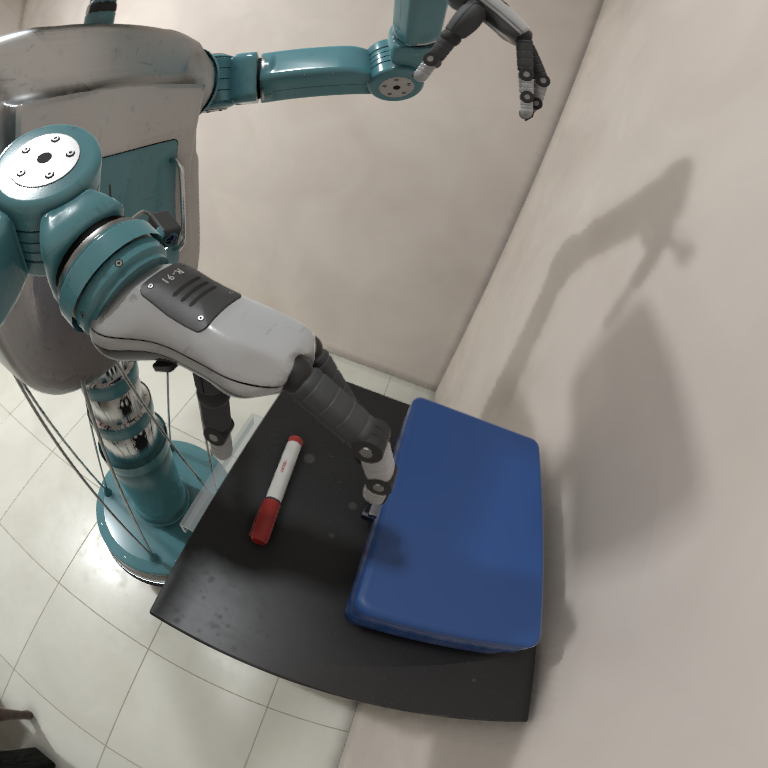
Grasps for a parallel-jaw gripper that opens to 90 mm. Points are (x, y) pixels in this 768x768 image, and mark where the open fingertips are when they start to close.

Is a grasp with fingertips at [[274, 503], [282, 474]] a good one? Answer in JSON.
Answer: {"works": false, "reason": "too_narrow"}

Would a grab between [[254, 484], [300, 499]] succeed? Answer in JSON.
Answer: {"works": true}

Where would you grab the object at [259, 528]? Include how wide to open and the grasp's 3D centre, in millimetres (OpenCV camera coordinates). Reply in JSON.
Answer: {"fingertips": [[261, 483], [295, 494]], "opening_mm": 39, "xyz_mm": [-115, 114, 369]}

